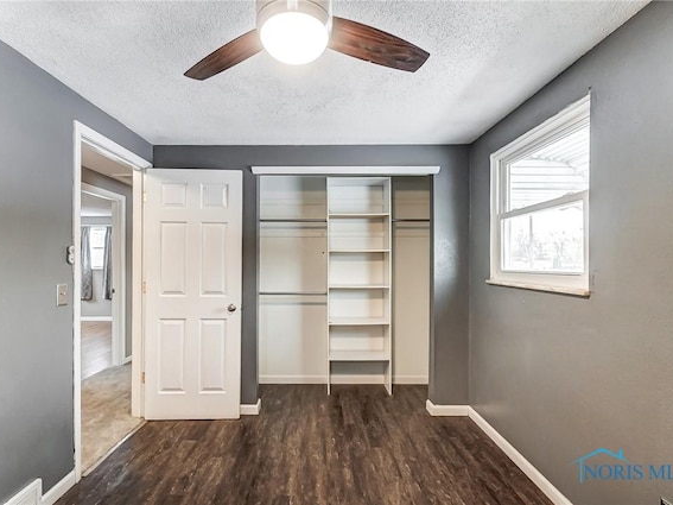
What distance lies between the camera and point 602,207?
168 centimetres

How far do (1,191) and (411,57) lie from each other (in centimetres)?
192

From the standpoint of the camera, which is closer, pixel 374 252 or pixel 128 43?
pixel 128 43

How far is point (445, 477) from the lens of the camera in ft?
7.32

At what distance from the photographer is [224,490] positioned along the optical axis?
2055mm

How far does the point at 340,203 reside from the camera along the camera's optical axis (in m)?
3.73

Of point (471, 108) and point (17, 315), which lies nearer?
point (17, 315)

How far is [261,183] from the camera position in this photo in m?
3.70

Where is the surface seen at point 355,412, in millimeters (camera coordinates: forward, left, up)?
(3121, -167, -1438)

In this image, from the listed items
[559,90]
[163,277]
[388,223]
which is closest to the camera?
[559,90]

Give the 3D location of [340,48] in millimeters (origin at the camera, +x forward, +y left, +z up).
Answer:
(1255, -11, 738)

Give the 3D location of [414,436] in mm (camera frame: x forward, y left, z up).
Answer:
(2739, -610, -1441)

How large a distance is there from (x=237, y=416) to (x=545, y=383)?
7.68 feet

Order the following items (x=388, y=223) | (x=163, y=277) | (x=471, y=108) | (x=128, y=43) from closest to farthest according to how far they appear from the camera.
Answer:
(x=128, y=43) → (x=471, y=108) → (x=163, y=277) → (x=388, y=223)

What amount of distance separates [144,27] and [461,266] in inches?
109

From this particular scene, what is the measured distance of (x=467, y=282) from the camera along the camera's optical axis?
313 cm

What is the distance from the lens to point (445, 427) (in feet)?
9.56

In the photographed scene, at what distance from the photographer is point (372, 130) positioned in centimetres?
275

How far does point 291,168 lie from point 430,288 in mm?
1658

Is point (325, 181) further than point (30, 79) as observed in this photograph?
Yes

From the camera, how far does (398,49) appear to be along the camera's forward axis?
1239mm

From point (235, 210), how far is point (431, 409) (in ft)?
8.09

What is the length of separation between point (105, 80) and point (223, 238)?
1.38 m
